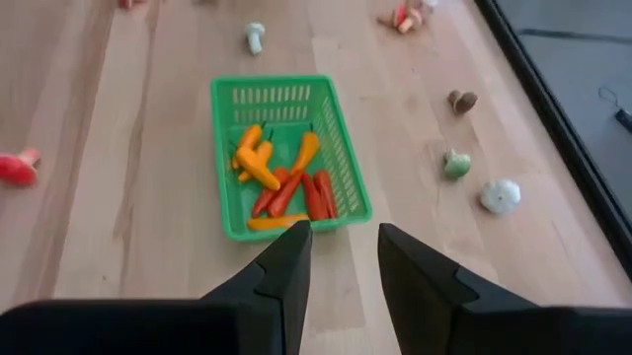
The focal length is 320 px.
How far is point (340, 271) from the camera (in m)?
0.283
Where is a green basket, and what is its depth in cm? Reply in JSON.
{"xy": [290, 103], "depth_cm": 32.2}
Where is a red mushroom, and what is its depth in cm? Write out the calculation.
Position in the image: (18, 173)
Edges: (19, 154), (19, 185)
Apparent size = 185 - 154 = 31 px
Real size: about 2.5 cm
Depth = focal length * real size / apparent size = 320 * 2.5 / 31 = 25.8 cm
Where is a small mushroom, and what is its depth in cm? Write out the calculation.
Position in the image: (255, 30)
Edges: (254, 23), (254, 54)
Apparent size = 54 - 23 = 31 px
Real size: about 3.5 cm
Depth = focal length * real size / apparent size = 320 * 3.5 / 31 = 36.1 cm
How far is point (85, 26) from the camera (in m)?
0.355
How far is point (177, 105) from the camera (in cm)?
33.0
